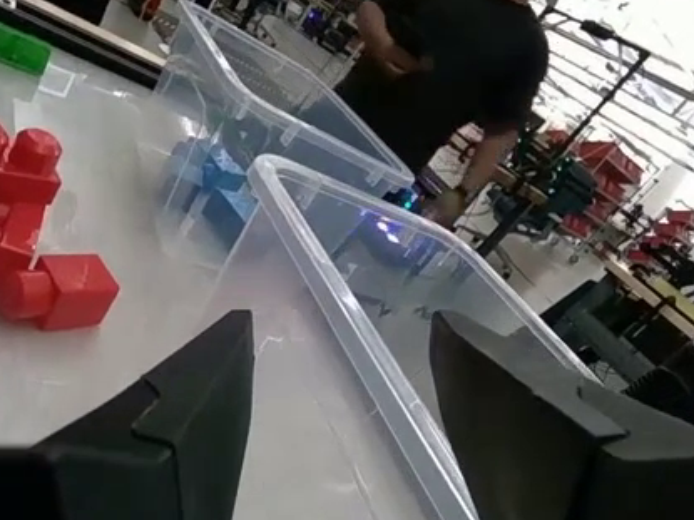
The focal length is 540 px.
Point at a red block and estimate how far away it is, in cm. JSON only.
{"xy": [59, 296], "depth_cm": 29.3}
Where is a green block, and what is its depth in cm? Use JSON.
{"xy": [10, 47], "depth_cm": 54.5}
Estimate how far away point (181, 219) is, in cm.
43.3
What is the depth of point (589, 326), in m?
2.71
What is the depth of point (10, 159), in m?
0.32
